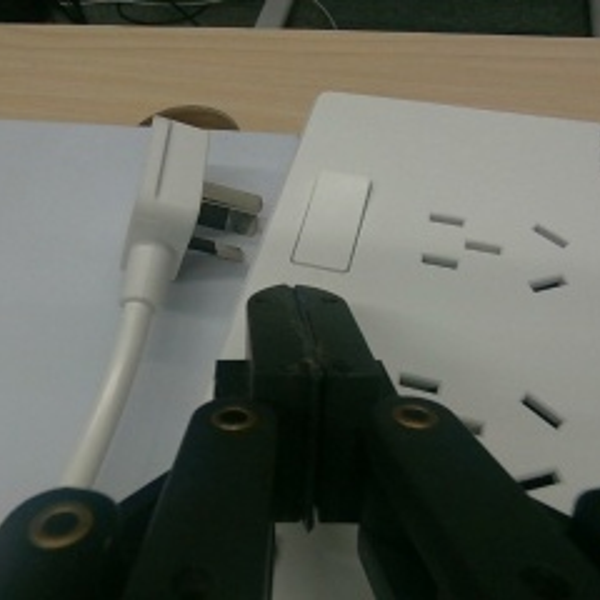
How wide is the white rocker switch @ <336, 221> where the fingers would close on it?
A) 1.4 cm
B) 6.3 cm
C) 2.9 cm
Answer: A)
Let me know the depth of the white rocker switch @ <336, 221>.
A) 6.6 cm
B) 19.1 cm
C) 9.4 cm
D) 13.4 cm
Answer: D)
